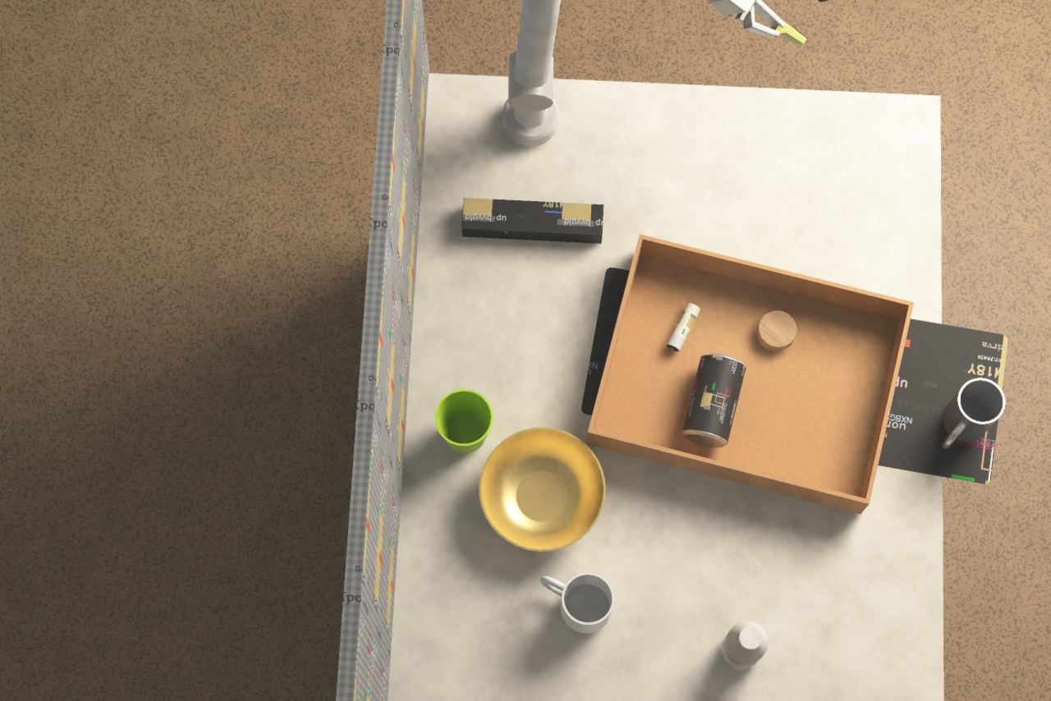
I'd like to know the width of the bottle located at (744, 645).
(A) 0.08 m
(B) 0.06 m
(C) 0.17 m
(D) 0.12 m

B

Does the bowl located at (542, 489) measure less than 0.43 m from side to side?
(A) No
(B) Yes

B

